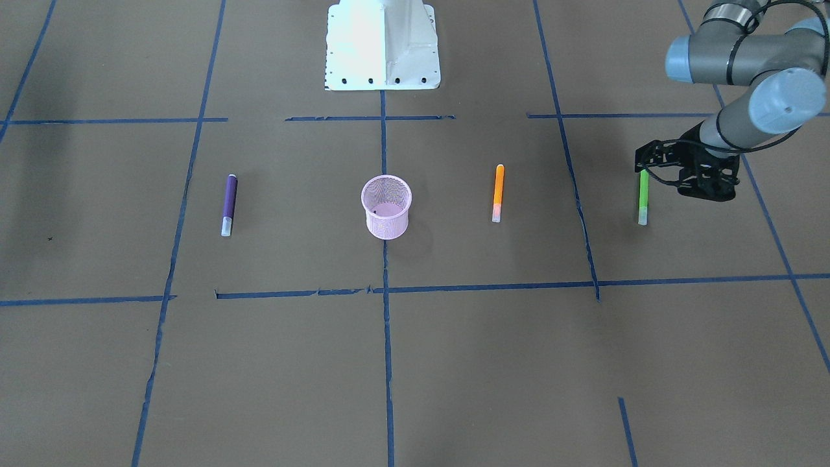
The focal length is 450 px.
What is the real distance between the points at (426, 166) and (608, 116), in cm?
43.8
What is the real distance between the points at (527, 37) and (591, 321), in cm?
72.1
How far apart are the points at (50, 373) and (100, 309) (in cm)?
12.2
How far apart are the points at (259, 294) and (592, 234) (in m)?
0.658
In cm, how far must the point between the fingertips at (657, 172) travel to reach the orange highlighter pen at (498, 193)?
31.8
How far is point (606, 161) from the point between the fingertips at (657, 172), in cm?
10.9
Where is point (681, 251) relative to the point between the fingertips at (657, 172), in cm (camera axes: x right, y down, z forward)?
4.3, 15.8, -0.6
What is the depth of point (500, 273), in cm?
85.6
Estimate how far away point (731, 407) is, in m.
0.776
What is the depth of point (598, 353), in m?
0.807
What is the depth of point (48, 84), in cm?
99.2
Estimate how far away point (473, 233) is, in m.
0.892
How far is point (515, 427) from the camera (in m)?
0.750
